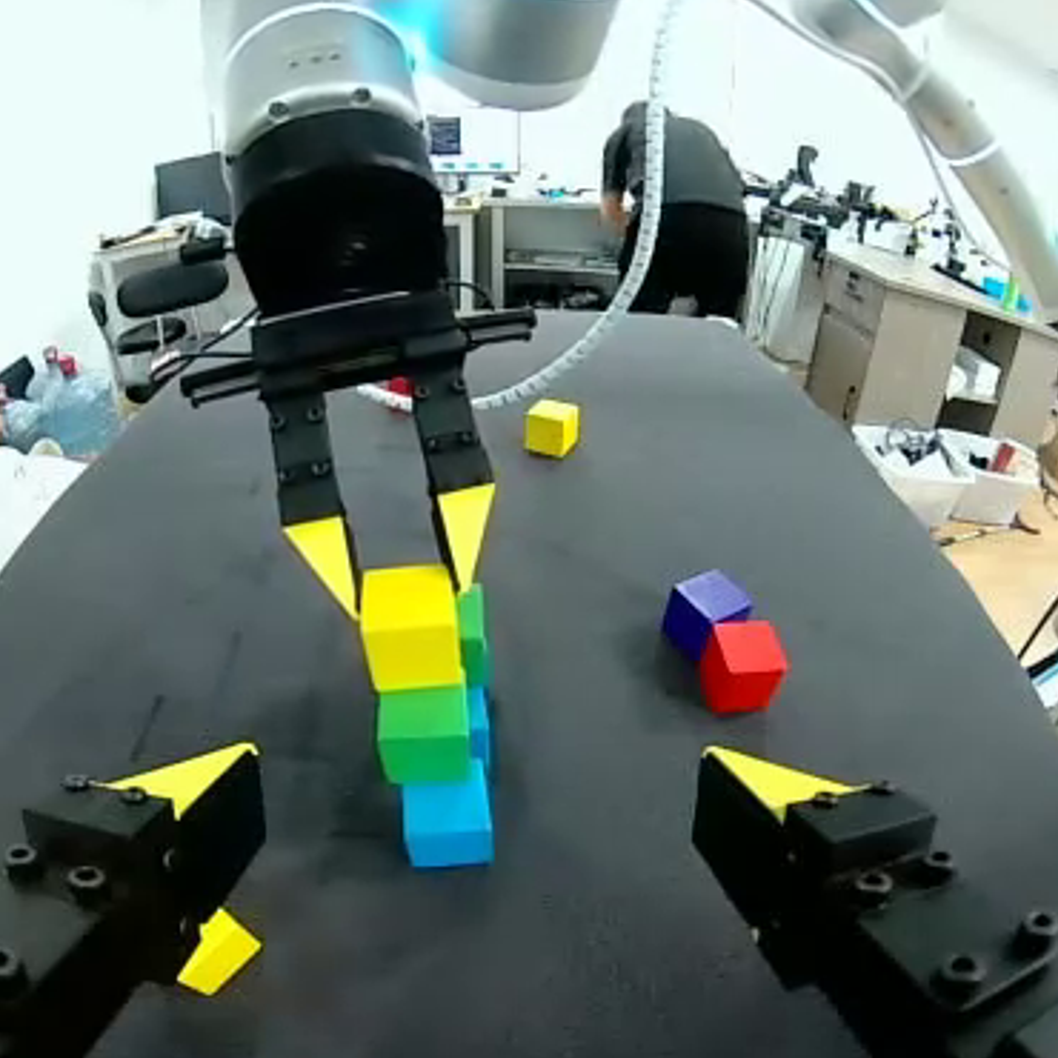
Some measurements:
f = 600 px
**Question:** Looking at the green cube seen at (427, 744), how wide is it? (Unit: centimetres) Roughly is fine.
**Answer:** Maybe 3 cm.

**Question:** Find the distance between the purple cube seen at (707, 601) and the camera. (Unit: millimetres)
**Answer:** Roughly 274 mm.

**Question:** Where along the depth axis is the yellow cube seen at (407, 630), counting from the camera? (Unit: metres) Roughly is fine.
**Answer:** 0.19 m from the camera.

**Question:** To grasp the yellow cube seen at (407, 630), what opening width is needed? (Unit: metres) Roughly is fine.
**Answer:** That'd be about 0.03 m.

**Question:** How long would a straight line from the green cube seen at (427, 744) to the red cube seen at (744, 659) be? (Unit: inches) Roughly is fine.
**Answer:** Around 6 in, point to point.

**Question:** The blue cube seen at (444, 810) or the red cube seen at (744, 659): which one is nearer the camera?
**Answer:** Should be the blue cube.

